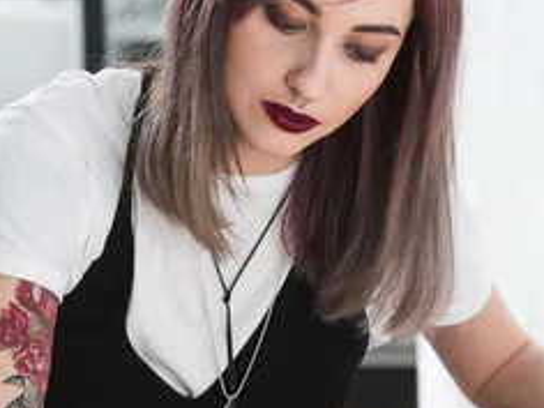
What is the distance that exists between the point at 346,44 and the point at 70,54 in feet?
8.13

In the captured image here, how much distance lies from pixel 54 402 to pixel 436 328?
42 centimetres

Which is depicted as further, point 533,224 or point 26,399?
point 533,224

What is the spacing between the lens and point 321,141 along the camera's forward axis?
5.71 ft

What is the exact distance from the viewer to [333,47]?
1.53 m

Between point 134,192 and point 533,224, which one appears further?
point 533,224

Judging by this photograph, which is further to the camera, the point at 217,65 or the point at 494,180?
the point at 494,180

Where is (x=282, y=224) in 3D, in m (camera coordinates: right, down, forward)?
(0.01, 0.02, 1.74)

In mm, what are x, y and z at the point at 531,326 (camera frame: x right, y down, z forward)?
(483, 228, 3275)

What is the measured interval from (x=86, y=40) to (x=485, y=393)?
7.24 feet

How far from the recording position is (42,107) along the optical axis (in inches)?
64.0

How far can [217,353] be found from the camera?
1.69 meters

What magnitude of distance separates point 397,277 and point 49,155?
1.18ft

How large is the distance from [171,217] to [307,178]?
0.54 ft

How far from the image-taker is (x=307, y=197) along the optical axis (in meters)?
1.74

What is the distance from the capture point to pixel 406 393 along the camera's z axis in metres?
4.23

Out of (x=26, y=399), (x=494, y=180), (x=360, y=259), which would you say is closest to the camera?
(x=26, y=399)

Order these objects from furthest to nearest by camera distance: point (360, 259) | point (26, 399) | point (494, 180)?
point (494, 180) → point (360, 259) → point (26, 399)

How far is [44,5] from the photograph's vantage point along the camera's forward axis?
395 cm

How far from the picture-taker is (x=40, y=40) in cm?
397

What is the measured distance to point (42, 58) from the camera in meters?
3.98

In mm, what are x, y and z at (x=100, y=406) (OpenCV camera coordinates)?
(-161, 191, 1676)

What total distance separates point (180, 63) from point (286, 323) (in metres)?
0.29
